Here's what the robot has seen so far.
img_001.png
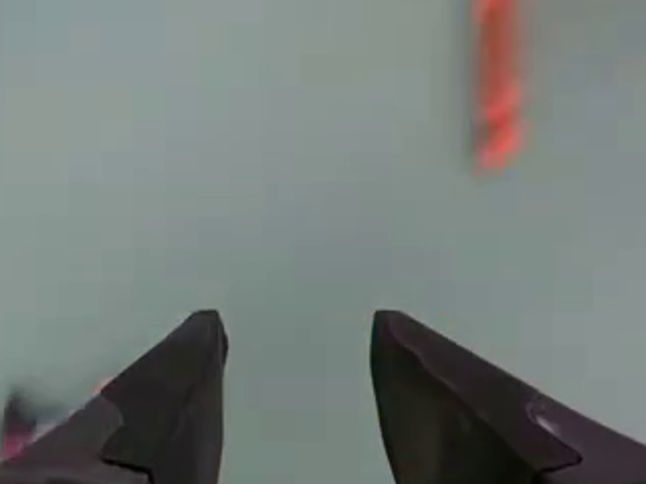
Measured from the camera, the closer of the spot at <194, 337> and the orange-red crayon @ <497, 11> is the spot at <194, 337>.
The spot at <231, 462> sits 21.5 cm from the camera.
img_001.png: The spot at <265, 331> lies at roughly 22.1 cm from the camera.
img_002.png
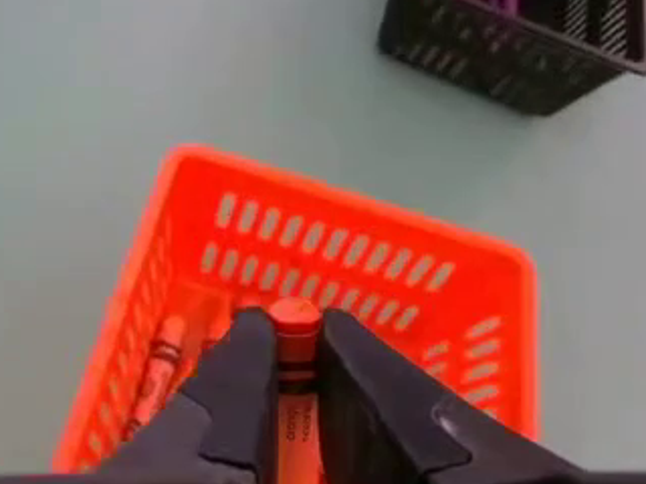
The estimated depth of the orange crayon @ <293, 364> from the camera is 9.8 cm.
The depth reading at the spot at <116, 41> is 28.8 cm.
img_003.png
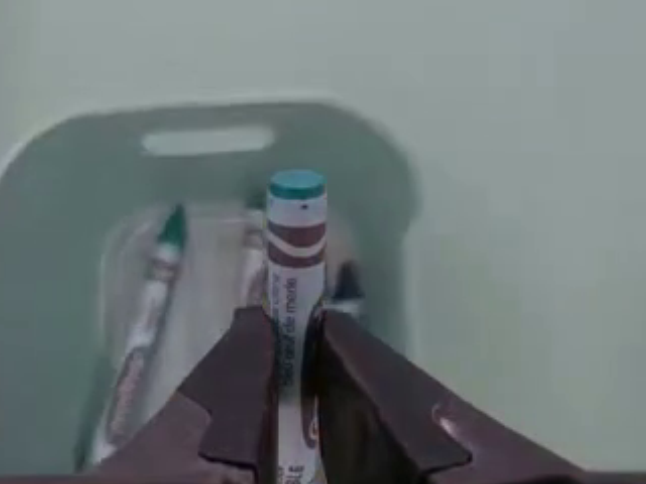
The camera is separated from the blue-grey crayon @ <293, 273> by 10.4 cm.
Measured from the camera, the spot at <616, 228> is 24.3 cm away.
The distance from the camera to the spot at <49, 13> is 25.1 cm.
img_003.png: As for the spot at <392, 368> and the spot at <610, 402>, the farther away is the spot at <610, 402>.
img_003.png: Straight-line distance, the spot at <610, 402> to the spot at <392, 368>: 17.1 cm.
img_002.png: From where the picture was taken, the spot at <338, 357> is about 8.8 cm away.
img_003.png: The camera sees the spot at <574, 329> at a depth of 23.5 cm.
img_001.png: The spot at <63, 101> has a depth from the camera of 20.8 cm.
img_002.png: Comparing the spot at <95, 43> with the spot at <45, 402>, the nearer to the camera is the spot at <45, 402>.
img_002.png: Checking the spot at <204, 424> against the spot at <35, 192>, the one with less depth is the spot at <204, 424>.
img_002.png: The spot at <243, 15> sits 31.8 cm from the camera.
